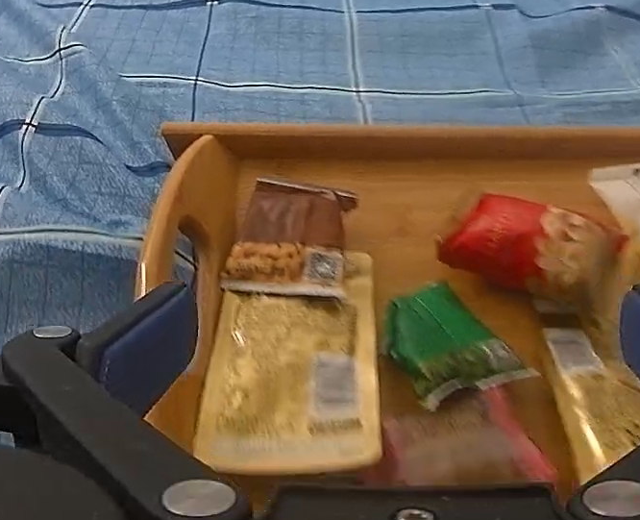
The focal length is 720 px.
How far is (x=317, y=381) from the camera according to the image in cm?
27.6

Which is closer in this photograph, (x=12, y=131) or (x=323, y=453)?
(x=323, y=453)

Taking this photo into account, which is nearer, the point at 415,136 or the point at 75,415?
the point at 75,415

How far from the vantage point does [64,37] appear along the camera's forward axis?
1.529ft

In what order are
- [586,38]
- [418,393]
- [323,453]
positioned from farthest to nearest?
[586,38] > [418,393] > [323,453]

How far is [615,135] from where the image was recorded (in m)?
0.403

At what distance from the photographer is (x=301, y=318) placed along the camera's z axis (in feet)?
0.992

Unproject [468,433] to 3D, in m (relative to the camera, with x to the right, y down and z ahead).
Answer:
(0.051, 0.063, 0.248)

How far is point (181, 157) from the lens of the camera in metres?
0.356

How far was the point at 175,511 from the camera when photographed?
6.5 centimetres

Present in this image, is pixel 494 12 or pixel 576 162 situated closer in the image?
pixel 576 162

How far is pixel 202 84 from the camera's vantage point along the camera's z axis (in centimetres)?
46.4

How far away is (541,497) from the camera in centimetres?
6.5

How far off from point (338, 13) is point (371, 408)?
14.43 inches

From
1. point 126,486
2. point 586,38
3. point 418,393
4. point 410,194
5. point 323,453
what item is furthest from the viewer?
point 586,38

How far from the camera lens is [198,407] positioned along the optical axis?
0.873ft

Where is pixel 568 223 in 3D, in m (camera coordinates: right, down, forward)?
(0.112, -0.015, 0.313)

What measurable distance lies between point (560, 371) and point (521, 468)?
0.060 metres

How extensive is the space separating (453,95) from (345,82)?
2.91 inches

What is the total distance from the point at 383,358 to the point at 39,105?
25.8 centimetres

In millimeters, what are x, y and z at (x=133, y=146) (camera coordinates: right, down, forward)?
(-109, -62, 402)

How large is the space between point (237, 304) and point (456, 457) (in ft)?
0.385

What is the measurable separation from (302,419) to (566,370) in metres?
0.113
